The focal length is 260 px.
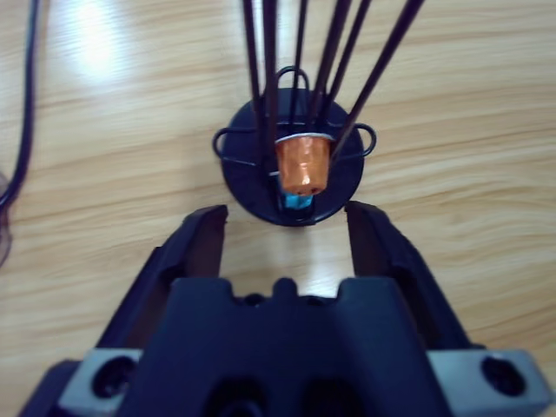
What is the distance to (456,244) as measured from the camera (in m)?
0.200

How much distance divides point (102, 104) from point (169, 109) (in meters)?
0.054

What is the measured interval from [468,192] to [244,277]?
0.623ft

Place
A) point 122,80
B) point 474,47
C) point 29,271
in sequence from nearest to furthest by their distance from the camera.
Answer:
point 29,271, point 122,80, point 474,47

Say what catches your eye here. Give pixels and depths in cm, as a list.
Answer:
- capsule stand [250, 191]: 19.0 cm

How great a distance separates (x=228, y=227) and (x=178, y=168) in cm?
6.1

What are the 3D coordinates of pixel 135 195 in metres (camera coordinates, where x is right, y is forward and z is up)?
(-0.113, 0.195, 0.019)

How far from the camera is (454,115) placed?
21.8cm

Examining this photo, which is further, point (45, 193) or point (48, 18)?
point (48, 18)

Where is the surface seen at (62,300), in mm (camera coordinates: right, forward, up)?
(-157, 179, -56)

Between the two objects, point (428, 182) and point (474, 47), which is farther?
point (474, 47)

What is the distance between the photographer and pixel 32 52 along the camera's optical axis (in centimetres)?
20.8

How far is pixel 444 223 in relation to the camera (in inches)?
7.95

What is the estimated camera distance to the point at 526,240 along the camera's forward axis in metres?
0.203

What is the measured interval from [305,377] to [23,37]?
34.6cm

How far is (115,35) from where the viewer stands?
0.709ft

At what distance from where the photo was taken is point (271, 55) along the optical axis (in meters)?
0.102

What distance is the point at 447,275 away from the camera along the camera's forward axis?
195 millimetres
